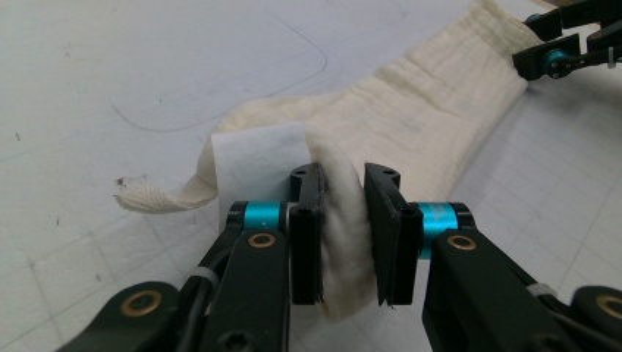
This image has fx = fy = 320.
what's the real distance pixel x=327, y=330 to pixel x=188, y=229 The direct distance between pixel x=327, y=330 and pixel x=188, y=229 works out to 2.7 inches.
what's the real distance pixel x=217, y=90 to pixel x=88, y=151 The direct distance between pixel x=217, y=90 and pixel x=88, y=151 works out to 3.1 inches.
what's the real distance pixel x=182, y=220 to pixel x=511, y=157 The direct distance between pixel x=182, y=220 and pixel x=511, y=157 works out to 7.5 inches.
